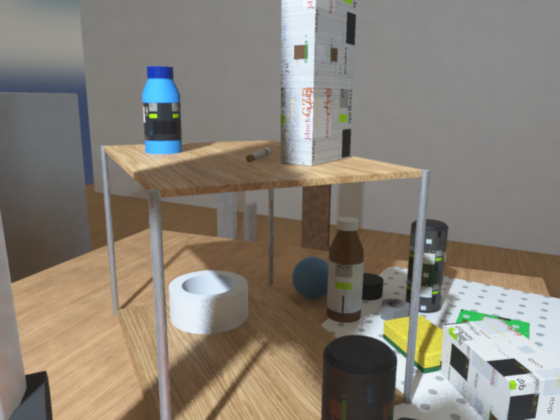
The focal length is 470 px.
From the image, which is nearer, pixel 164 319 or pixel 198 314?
pixel 164 319

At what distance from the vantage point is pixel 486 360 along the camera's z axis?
464 millimetres

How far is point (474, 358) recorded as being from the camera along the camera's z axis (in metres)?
0.484

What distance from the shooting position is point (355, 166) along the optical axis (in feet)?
1.511

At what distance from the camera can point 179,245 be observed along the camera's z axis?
3.355 ft

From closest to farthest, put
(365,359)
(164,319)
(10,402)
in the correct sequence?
1. (10,402)
2. (365,359)
3. (164,319)

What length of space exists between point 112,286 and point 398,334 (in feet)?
1.326

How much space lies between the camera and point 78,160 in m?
1.981

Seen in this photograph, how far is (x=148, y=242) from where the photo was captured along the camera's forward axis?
1.040 m

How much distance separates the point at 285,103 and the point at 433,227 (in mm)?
328

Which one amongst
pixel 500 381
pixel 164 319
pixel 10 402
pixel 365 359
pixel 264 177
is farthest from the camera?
pixel 500 381

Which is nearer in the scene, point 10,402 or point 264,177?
point 10,402

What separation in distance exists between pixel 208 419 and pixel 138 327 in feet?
0.735

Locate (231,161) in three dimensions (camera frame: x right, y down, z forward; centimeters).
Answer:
(-5.1, -5.1, 49.4)

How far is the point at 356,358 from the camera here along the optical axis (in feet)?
1.084

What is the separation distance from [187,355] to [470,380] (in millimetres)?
322

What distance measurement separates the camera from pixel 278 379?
0.527 m

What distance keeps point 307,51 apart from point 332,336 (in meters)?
0.367

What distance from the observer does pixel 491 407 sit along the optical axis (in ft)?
1.503

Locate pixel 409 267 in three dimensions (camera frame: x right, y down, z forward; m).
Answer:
(0.195, 0.087, 0.709)

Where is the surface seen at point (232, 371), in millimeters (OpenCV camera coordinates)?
(-55, 185, 541)

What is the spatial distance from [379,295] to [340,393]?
0.443 m

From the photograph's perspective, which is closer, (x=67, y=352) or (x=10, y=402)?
(x=10, y=402)
